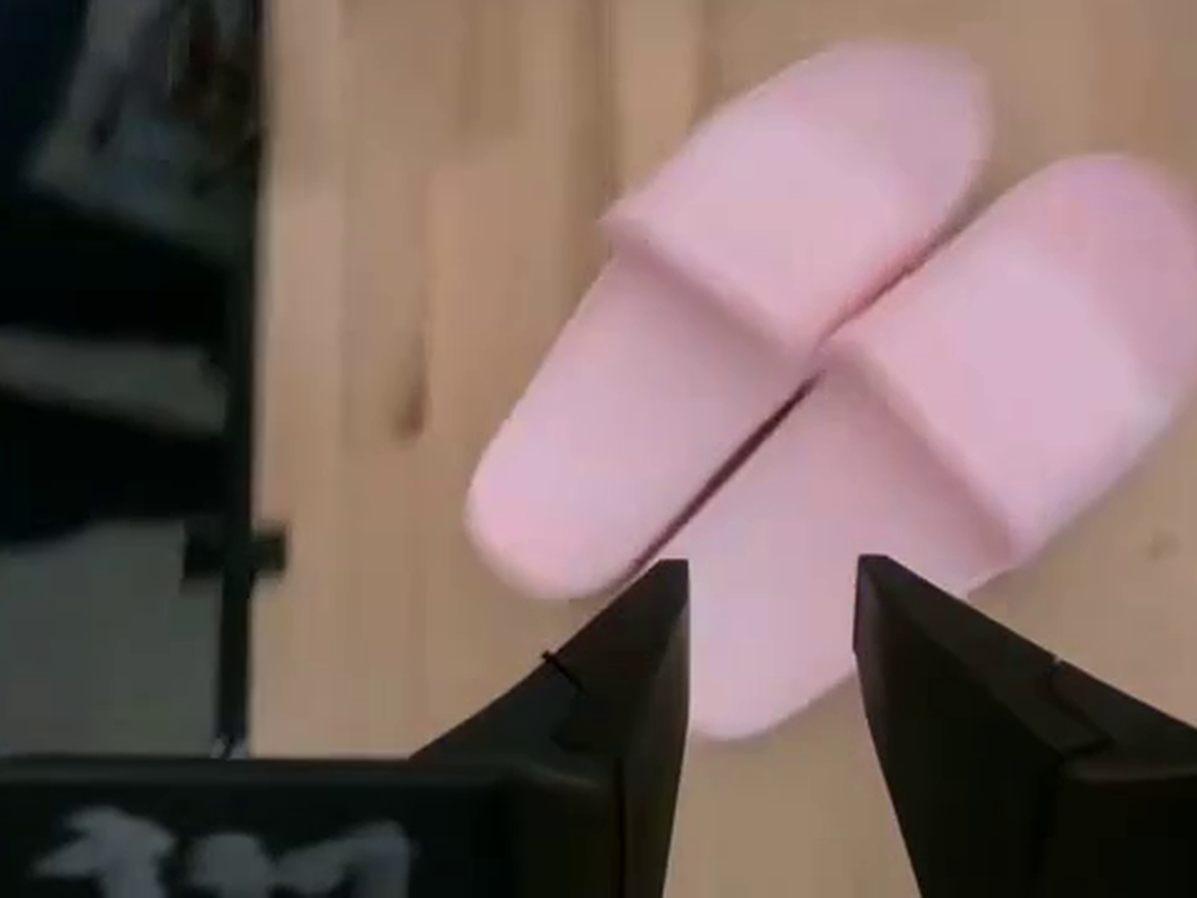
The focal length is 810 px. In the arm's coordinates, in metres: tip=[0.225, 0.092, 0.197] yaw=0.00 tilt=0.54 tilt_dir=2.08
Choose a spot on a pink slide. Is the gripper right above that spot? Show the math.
Pink slide: at (801, 200)
Going straight down, the gripper lands at: (873, 558)
Error right in the picture ~ -0.019 m
Error up in the picture ~ 0.125 m
Picture right, in the arm's axes = (cos(yaw), sin(yaw)) = (cos(0.00), sin(0.00)) = (1.000, 0.000)
Picture up, in the arm's axes = (-sin(yaw), cos(yaw)) = (0.000, 1.000)
Move = error right * picture right + error up * picture up = -0.019 * (1.000, 0.000) + 0.125 * (0.000, 1.000) = (-0.019, 0.125) m
Goal = tip + move = (0.225, 0.092) + (-0.019, 0.125) = (0.206, 0.217) m
Distance to move = sqrt((-0.019)**2 + 0.125**2) = 0.126 m
Lined up (within 0.02 m)? 0.126 >= 0.02, so no
